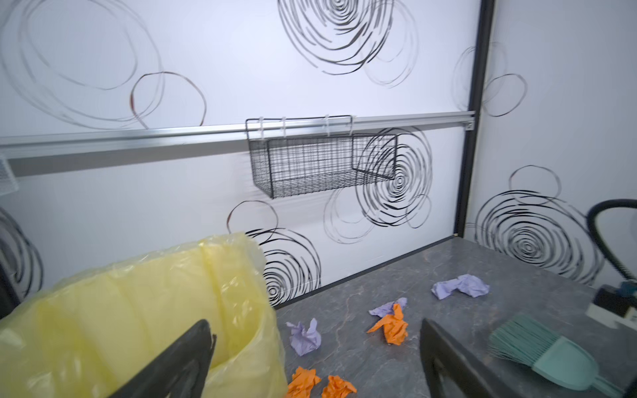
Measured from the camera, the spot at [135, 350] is 26.4 cm away.
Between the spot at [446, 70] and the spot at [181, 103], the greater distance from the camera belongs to the spot at [446, 70].
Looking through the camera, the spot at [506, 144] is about 72.2 cm away.
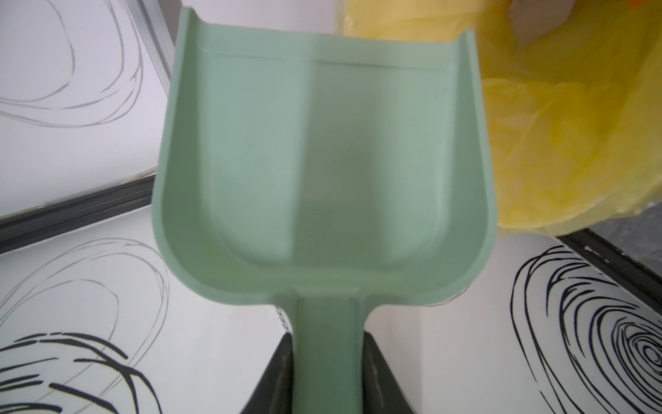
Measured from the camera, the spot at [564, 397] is 25.9 cm away.
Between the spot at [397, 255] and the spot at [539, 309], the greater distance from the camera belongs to the spot at [539, 309].
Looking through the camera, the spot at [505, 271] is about 34.9 cm away.
